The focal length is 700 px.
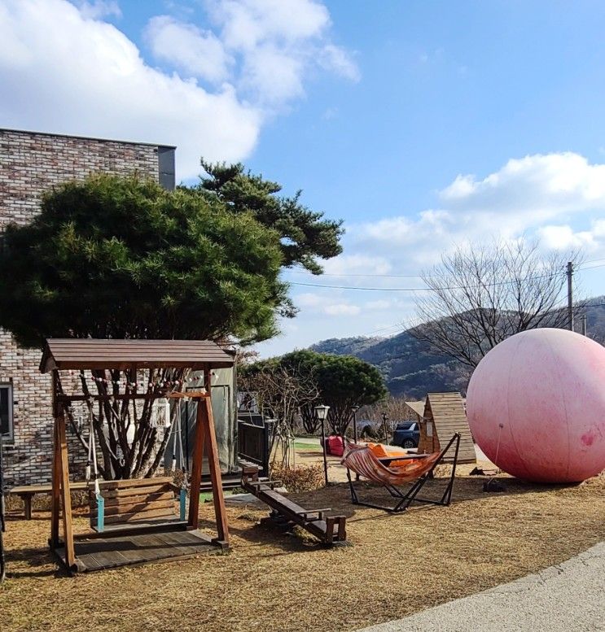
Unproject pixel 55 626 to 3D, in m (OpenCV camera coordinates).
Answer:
(-2.03, 2.56, 5.79)

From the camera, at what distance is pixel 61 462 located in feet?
26.1

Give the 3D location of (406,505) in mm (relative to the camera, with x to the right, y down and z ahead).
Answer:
(1622, 2952, 10961)

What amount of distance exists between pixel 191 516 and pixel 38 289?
3877 millimetres

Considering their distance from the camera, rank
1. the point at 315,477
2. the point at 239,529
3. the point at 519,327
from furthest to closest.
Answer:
the point at 519,327, the point at 315,477, the point at 239,529

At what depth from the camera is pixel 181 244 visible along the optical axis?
10789mm

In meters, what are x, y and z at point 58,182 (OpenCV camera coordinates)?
(-4.84, -2.64, 13.95)

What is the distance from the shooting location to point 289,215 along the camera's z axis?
84.1ft

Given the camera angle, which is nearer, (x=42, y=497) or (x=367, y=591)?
(x=367, y=591)

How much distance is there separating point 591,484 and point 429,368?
2562 inches

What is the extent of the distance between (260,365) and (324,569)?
23939 mm

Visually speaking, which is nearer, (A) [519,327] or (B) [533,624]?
(B) [533,624]

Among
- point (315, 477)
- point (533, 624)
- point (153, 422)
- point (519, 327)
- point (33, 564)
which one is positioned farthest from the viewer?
point (519, 327)

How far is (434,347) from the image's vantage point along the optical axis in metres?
29.7

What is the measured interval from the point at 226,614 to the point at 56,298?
570cm

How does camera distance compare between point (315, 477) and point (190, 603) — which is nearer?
point (190, 603)

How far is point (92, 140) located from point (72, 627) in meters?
10.8

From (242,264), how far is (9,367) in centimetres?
531

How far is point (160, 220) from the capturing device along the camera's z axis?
10.7 m

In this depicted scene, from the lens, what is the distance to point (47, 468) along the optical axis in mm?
13453

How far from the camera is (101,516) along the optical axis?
26.3ft

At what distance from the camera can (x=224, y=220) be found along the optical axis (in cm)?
1137

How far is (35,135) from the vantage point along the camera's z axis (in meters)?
13.9
